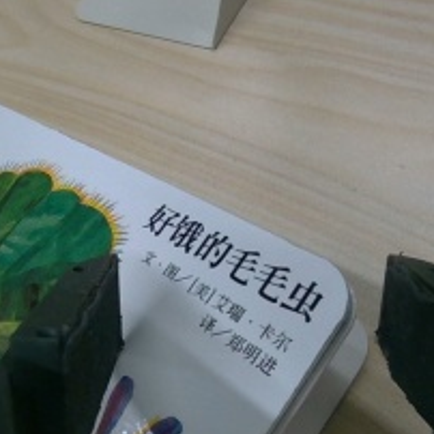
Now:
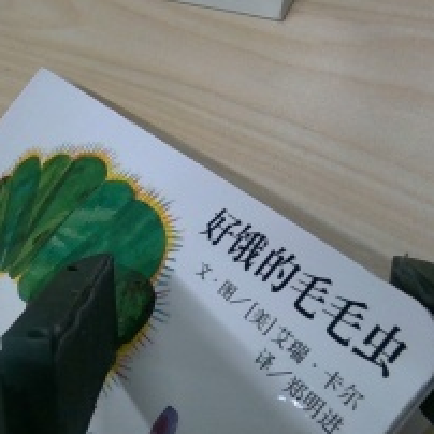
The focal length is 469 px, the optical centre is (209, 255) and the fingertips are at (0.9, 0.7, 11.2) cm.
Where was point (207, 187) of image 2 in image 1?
[147, 189]
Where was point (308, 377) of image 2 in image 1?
[245, 331]
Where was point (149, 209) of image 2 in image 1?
[95, 211]
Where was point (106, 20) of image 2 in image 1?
[53, 43]
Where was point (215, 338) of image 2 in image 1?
[157, 311]
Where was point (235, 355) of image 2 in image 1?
[181, 323]
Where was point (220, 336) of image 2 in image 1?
[167, 309]
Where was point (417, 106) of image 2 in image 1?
[327, 122]
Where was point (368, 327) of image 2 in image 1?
[291, 286]
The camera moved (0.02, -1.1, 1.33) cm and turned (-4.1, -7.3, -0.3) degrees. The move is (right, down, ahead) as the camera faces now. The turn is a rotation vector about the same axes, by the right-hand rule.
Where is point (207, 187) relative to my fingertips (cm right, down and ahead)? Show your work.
Same point in image 1: (147, 189)
Lens distortion: small
Corrected for the turn = (147, 189) rotated by (4.1, 7.3, 0.3) degrees = (207, 155)
Shift in y = 155 - 187 = -32 px
Pixels from centre = 155 - 255 = -100 px
Depth = (focal length * move down - pixels from centre * move ahead) / shift = (469 * (-1.1) - (-100) * 1.33) / (-32) = (-515.9 - (-133)) / (-32) = -382.9 / (-32) = 12.0 cm
Right of the camera = (x - centre x) * depth / focal length = (207 - 209) * 12.0 / 469 = -0.1 cm
Down from the camera = (y - centre y) * depth / focal length = (187 - 255) * 12.0 / 469 = -1.7 cm
Offset = (right, down, depth) - fingertips = (-0.1, -1.7, 12.0) - (0.9, 0.7, 11.2) = (-1.0, -2.4, 0.8) cm
Would the fingertips close on that exact spot? no
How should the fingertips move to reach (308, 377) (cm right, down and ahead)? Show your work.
Same point in image 1: (245, 331)
Lens distortion: small
Corrected for the turn = (245, 331) rotated by (4.1, 7.3, 0.3) degrees = (305, 298)
Shift in y = 298 - 377 = -79 px
Pixels from centre = 298 - 255 = 43 px
Depth = (focal length * move down - pixels from centre * move ahead) / shift = (469 * (-1.1) - 43 * 1.33) / (-79) = (-515.9 - 57.19) / (-79) = -573.09 / (-79) = 7.3 cm
Right of the camera = (x - centre x) * depth / focal length = (308 - 209) * 7.3 / 469 = 1.5 cm
Down from the camera = (y - centre y) * depth / focal length = (377 - 255) * 7.3 / 469 = 1.9 cm
Offset = (right, down, depth) - fingertips = (1.5, 1.9, 7.3) - (0.9, 0.7, 11.2) = (0.6, 1.2, -3.9) cm
Would the fingertips close on that exact spot? maybe
